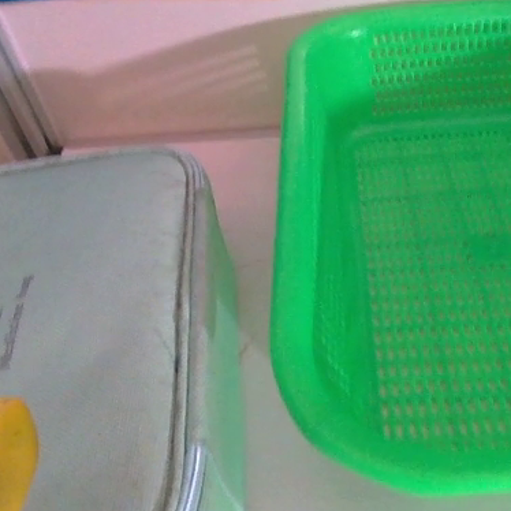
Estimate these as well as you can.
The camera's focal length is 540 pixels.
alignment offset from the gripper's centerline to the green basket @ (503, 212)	right: 14.8 centimetres and down: 8.7 centimetres
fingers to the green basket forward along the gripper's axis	28.4 centimetres
